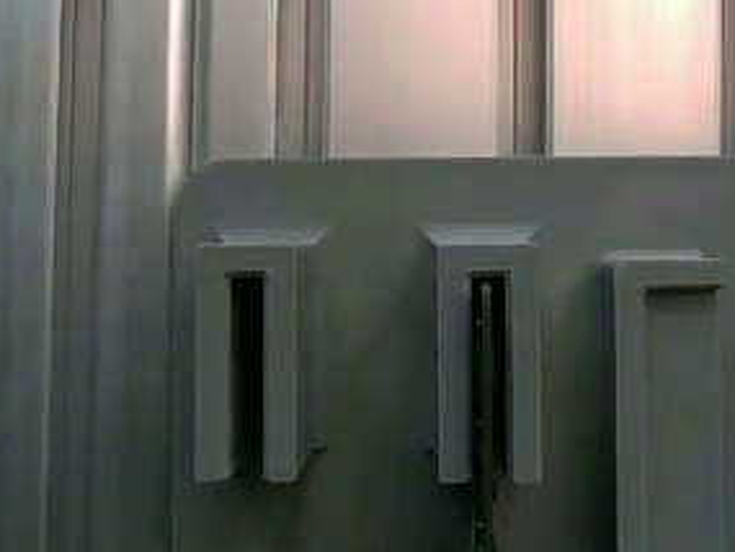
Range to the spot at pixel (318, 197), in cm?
From the viewpoint of this photo, the spot at pixel (318, 197) is 17.5 centimetres away.
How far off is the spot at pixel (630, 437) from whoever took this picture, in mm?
The z-distance from the camera to the spot at pixel (630, 437) is 165 millimetres.
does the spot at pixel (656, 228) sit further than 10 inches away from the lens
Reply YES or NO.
NO
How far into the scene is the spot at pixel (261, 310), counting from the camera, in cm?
The camera is separated from the spot at pixel (261, 310) by 16.3 centimetres.
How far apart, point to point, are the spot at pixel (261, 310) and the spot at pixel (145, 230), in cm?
In the real scene, the spot at pixel (261, 310) and the spot at pixel (145, 230) are separated by 3.2 centimetres, point to point.
